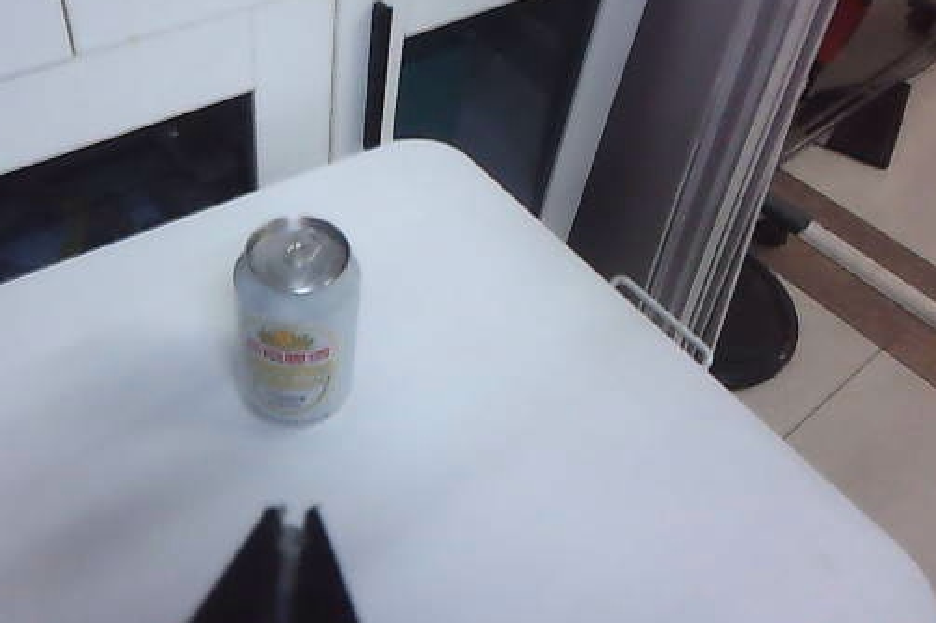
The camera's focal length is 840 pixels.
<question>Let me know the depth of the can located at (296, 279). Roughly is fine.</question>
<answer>approx. 42 cm</answer>
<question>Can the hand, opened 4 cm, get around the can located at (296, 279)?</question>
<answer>no</answer>
